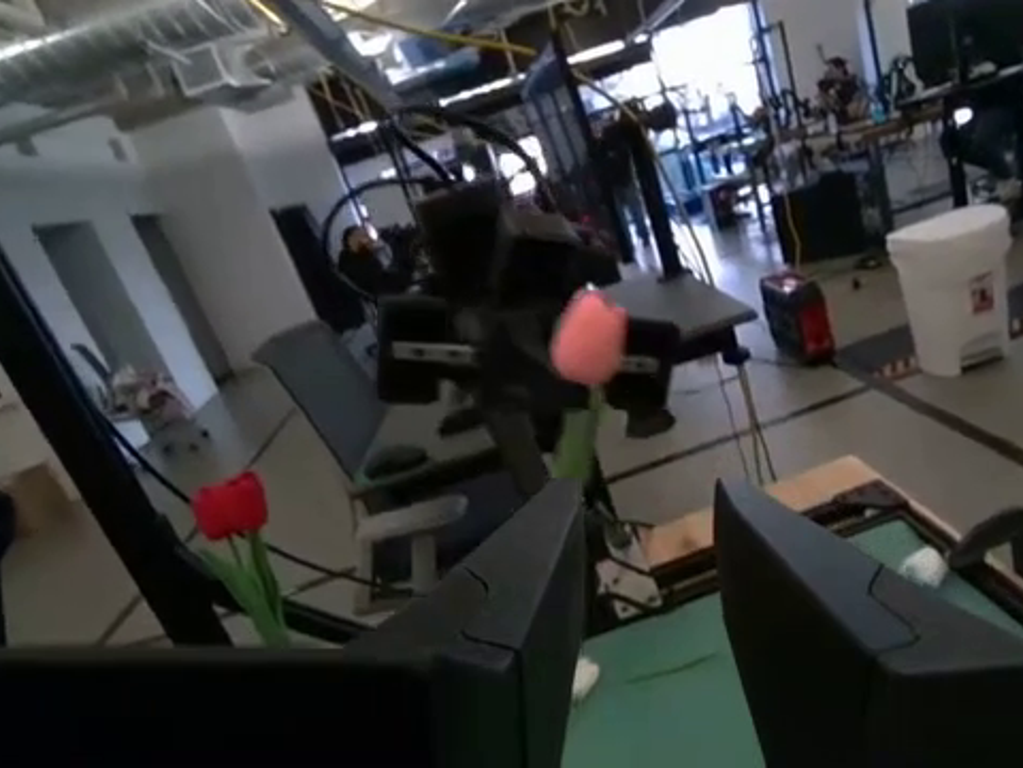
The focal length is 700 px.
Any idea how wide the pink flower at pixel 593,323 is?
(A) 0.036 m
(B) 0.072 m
(A) 0.036 m
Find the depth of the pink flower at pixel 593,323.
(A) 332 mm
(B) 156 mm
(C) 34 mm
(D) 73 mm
(A) 332 mm
